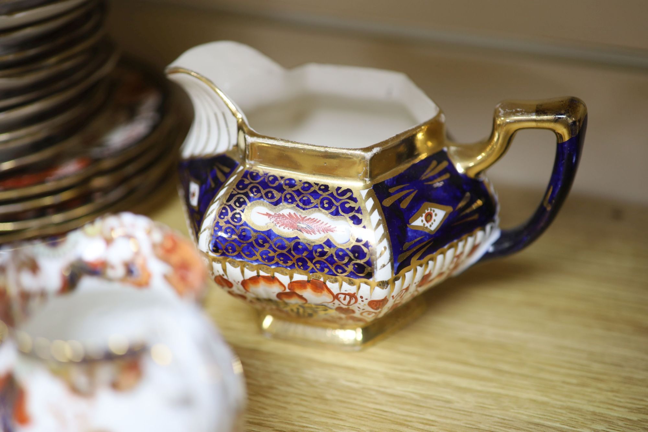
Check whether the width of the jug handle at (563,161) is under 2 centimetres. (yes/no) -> No.
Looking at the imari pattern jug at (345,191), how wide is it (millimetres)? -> The imari pattern jug at (345,191): about 121 millimetres.
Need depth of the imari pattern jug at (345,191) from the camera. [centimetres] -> 28.2 centimetres.
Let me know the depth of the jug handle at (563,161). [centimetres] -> It's about 29.6 centimetres away.
